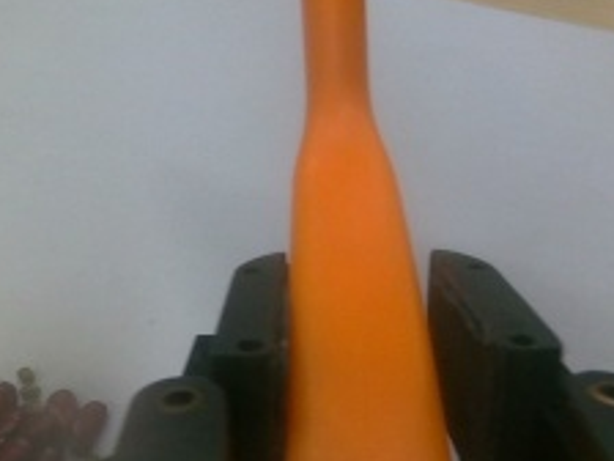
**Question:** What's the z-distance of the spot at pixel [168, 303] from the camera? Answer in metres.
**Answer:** The spot at pixel [168, 303] sits about 0.187 m away.

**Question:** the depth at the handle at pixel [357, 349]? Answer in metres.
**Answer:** About 0.084 m from the camera.

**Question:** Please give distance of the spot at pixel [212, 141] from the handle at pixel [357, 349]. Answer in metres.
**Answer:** Looks like 0.181 m.

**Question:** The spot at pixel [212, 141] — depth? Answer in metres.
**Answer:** Its depth is about 0.251 m.

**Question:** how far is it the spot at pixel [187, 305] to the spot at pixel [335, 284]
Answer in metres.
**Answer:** The distance is about 0.104 m.

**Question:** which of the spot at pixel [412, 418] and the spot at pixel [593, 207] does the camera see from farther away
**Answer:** The spot at pixel [593, 207] is the farther one.

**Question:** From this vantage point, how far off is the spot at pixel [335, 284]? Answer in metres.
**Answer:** It's about 0.092 m away.

